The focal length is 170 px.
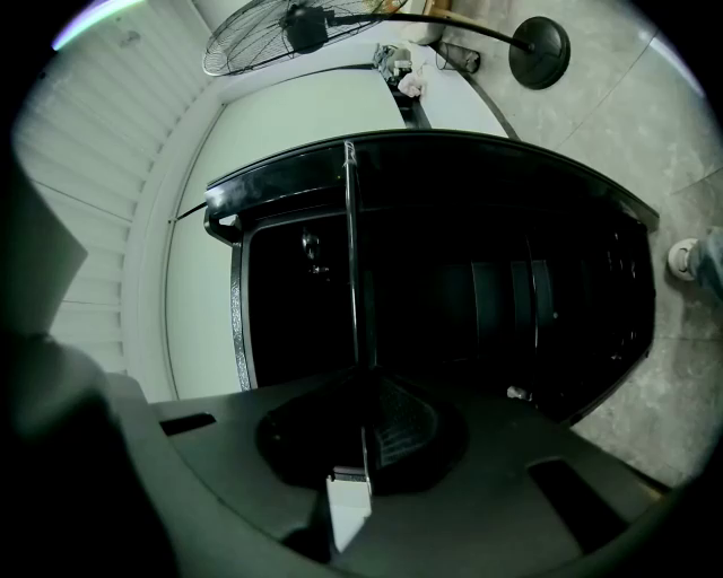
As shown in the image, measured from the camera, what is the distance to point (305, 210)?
0.602 feet

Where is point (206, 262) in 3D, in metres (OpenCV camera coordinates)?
(-0.798, -0.119, 0.674)

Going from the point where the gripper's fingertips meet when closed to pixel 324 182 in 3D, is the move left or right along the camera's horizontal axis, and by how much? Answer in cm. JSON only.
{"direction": "left", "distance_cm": 3.1}

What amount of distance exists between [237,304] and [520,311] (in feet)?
2.157

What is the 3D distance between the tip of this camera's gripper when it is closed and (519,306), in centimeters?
54.7

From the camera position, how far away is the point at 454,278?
435mm

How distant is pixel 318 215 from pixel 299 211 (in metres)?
0.024

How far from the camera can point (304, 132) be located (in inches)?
26.35

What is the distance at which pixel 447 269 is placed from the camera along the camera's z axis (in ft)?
1.440

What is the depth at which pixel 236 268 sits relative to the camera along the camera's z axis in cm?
19.3

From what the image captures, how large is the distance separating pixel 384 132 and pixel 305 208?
0.116 metres

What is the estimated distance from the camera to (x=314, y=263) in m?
0.240

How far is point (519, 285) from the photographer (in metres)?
0.406

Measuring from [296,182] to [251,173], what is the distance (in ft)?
0.162

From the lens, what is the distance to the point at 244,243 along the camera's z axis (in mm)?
193

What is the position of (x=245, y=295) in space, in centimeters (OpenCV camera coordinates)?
(-14.9, 1.1, 18.9)

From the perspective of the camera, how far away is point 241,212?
16.7cm

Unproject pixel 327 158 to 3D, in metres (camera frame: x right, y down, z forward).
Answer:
(-0.033, -0.114, 0.130)

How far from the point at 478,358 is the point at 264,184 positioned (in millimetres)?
586

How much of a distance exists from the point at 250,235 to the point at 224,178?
77 millimetres

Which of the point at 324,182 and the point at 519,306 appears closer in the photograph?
the point at 324,182
